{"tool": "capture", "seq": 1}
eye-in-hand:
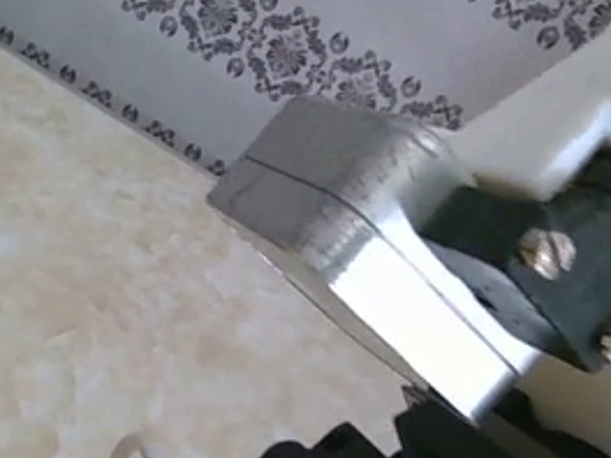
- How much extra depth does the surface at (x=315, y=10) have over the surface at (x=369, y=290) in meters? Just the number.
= 0.560
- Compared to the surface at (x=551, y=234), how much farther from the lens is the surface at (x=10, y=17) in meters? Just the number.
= 0.625
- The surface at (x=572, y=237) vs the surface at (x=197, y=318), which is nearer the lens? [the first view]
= surface at (x=572, y=237)
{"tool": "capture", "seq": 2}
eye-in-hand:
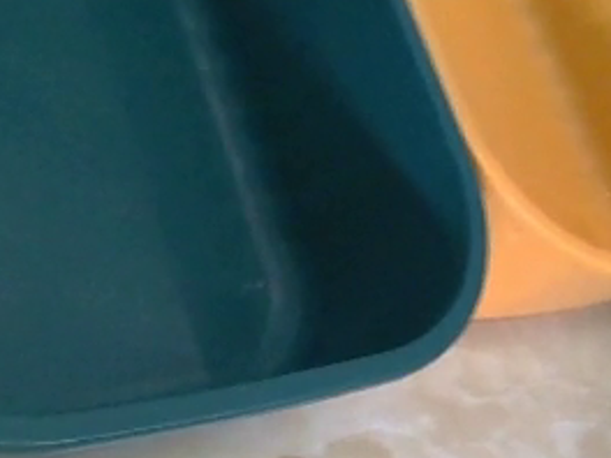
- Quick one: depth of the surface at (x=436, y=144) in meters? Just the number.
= 0.224
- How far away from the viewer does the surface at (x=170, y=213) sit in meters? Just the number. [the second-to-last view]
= 0.579
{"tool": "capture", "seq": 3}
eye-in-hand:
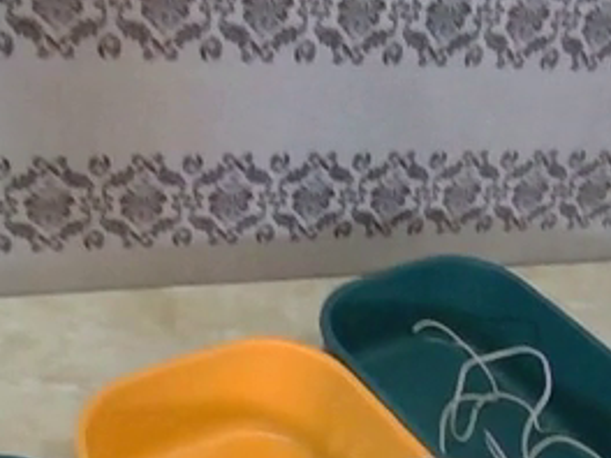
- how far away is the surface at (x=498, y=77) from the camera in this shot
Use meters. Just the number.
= 0.634
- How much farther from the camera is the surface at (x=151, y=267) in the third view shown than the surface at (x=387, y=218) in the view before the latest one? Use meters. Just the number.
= 0.388
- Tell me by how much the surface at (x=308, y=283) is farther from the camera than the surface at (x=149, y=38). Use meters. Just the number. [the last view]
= 0.144
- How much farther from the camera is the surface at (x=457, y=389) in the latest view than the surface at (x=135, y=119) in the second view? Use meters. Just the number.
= 0.340
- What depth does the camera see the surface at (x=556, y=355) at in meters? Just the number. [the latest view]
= 0.595
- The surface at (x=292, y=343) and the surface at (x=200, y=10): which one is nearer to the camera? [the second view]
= surface at (x=292, y=343)
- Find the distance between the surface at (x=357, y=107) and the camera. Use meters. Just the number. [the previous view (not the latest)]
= 0.242
